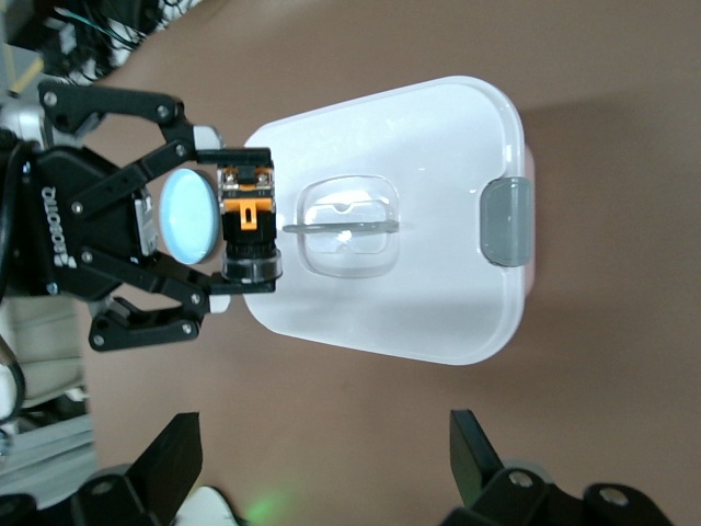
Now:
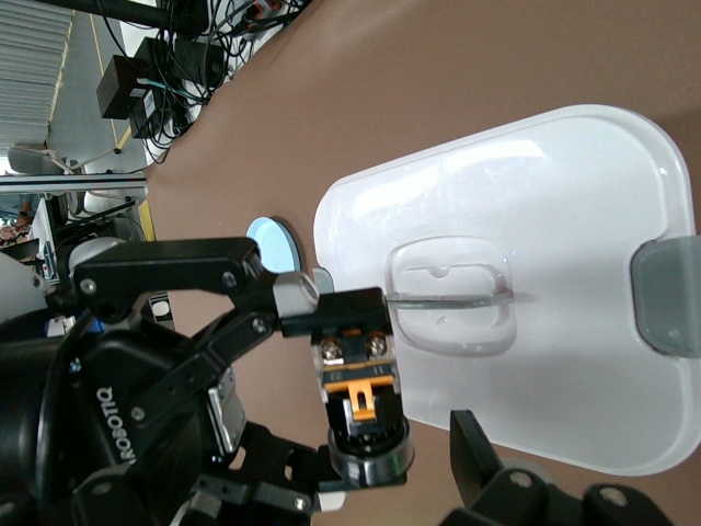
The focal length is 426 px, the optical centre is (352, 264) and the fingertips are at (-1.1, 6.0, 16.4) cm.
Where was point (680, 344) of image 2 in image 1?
[506, 256]
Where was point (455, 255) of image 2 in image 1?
[357, 193]
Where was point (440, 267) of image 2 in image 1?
[344, 203]
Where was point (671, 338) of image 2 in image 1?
[501, 252]
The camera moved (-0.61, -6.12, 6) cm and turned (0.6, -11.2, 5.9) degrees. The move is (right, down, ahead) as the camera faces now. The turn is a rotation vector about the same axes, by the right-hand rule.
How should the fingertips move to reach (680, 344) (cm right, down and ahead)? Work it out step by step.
Same point in image 1: (506, 256)
Lens distortion: small
With the camera's turn undone = (506, 256) rotated by (-0.6, 11.2, -5.9) degrees = (607, 238)
Shift in y = 238 - 344 = -106 px
Pixels from centre = 238 - 264 = -26 px
Depth = (focal length * move down - pixels from centre * move ahead) / shift = (426 * (-6.12) - (-26) * 6) / (-106) = (-2607.12 - (-156)) / (-106) = -2451.12 / (-106) = 23.1 cm
Right of the camera ≈ 18.0 cm
Down from the camera ≈ 4.4 cm
From the fingertips = (right, down, depth) - fingertips = (18.0, 4.4, 23.1) - (-1.1, 6.0, 16.4) = (19.1, -1.6, 6.7) cm
If I closed now, would that point be between the fingertips? no
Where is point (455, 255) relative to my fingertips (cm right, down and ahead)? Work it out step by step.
Same point in image 1: (357, 193)
Lens distortion: small
With the camera's turn undone = (357, 193) rotated by (-0.6, 11.2, -5.9) degrees = (434, 192)
Shift in y = 192 - 255 = -63 px
Pixels from centre = 192 - 264 = -72 px
Depth = (focal length * move down - pixels from centre * move ahead) / shift = (426 * (-6.12) - (-72) * 6) / (-63) = (-2607.12 - (-432)) / (-63) = -2175.12 / (-63) = 34.5 cm
Right of the camera = (x - centre x) * depth / focal length = (455 - 352) * 34.5 / 426 = 8.3 cm
Down from the camera = (y - centre y) * depth / focal length = (255 - 264) * 34.5 / 426 = -0.7 cm
From the fingertips = (right, down, depth) - fingertips = (8.3, -0.7, 34.5) - (-1.1, 6.0, 16.4) = (9.4, -6.7, 18.1) cm
If I closed now, would that point be between the fingertips? no
